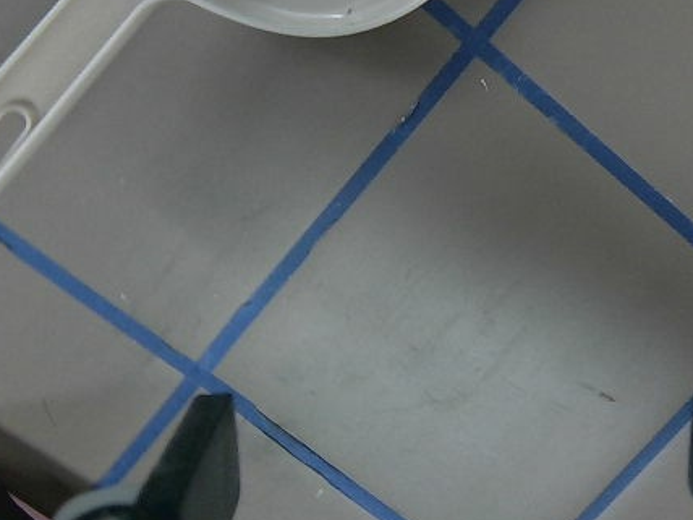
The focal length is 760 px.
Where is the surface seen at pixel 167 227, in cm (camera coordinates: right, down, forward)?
(-9.5, -1.8, 41.4)

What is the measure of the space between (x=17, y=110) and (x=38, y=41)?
32 millimetres

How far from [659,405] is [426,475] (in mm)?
142

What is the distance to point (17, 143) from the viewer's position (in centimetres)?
33.0

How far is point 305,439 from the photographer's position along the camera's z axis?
0.443 meters

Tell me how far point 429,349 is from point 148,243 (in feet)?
0.540

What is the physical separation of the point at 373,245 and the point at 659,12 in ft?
0.646

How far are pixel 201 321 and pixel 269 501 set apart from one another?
0.114 meters

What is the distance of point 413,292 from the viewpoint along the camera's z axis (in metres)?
0.421

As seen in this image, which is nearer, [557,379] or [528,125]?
[528,125]

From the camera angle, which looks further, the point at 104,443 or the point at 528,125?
the point at 104,443

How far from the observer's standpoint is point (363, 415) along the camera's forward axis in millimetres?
439

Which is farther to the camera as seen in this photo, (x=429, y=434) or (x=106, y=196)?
(x=429, y=434)

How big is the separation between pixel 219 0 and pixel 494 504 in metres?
0.319

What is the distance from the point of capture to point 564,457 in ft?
1.455

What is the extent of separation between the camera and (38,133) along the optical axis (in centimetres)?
32.3

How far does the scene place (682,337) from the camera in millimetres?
425

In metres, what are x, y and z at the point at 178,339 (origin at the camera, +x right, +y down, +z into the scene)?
(-0.092, 0.043, 0.429)

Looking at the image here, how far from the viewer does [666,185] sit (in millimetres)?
404

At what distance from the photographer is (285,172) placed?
15.98 inches

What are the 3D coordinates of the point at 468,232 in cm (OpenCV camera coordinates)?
(6.7, -1.5, 41.2)
